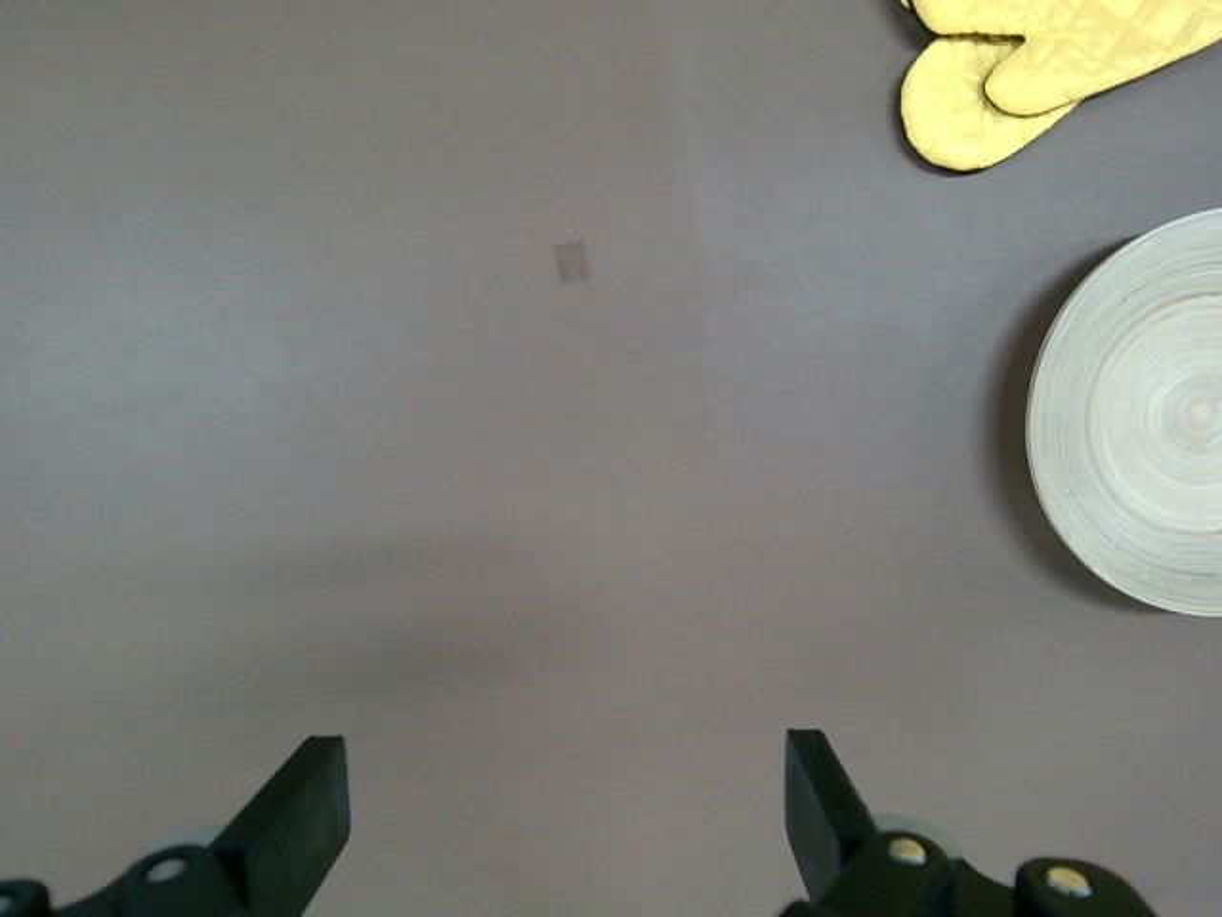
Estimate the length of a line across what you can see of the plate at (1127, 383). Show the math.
Actual size ≈ 25.4 cm
Edge pixels: (1124, 249), (1124, 591)
Size in pixels = 591 − 249 = 342 px
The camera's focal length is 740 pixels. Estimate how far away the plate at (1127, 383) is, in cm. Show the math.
Distance = focal length × actual size ÷ size in pixels = 740 × 25.4 ÷ 342 = 55.0 cm
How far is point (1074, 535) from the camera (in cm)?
55.5
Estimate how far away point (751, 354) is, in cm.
57.5
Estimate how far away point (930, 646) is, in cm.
59.8
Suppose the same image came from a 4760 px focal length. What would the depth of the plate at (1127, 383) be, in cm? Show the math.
Distance = focal length × actual size ÷ size in pixels = 4760 × 25.4 ÷ 342 = 353.5 cm
